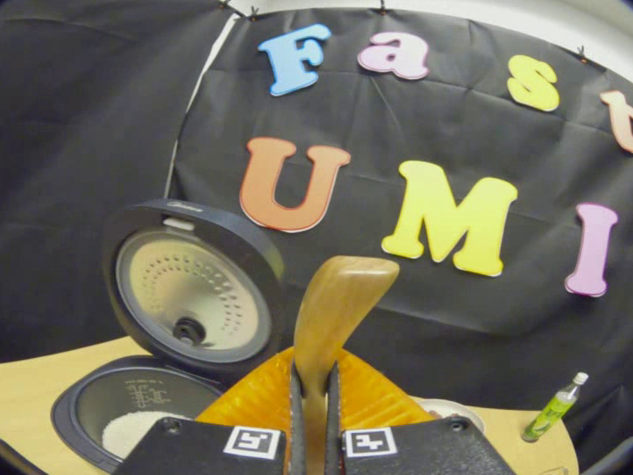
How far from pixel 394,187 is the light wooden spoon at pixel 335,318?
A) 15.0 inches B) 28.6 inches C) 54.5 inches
B) 28.6 inches
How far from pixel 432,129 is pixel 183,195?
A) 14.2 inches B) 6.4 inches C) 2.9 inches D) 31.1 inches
D) 31.1 inches
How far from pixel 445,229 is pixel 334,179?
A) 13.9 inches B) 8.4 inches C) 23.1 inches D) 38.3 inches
A) 13.9 inches
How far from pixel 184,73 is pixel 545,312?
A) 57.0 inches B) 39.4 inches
A) 57.0 inches
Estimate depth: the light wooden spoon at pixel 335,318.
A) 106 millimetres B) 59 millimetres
A) 106 millimetres
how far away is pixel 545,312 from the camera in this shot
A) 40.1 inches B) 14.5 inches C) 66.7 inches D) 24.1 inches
D) 24.1 inches
